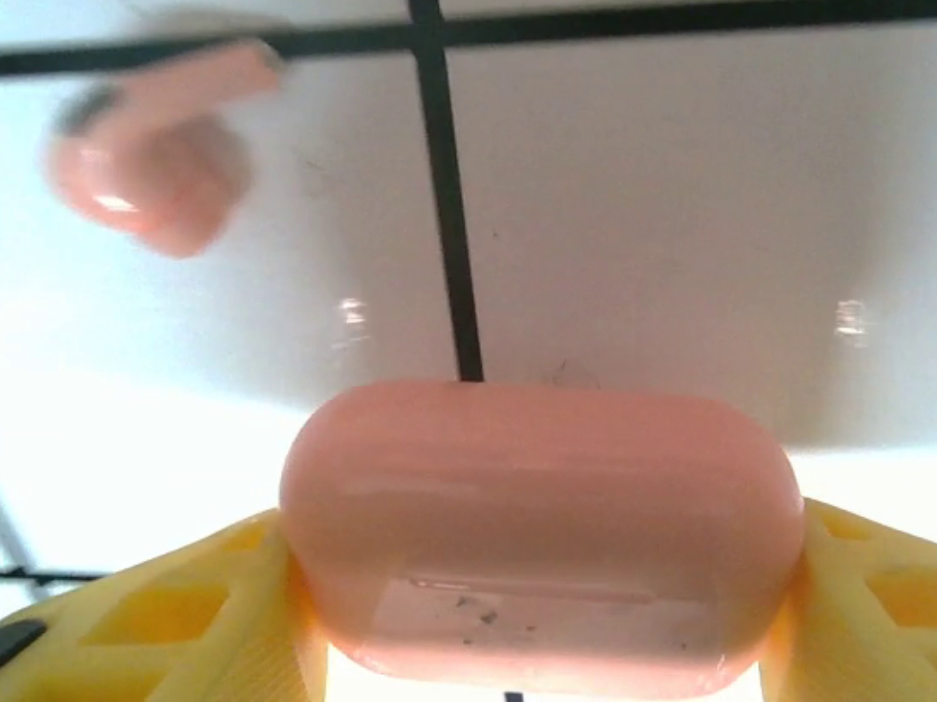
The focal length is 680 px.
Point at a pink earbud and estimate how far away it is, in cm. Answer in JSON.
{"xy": [148, 170], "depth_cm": 8.3}
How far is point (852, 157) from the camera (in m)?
0.08
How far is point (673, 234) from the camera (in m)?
0.09
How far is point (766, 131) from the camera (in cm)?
8.2
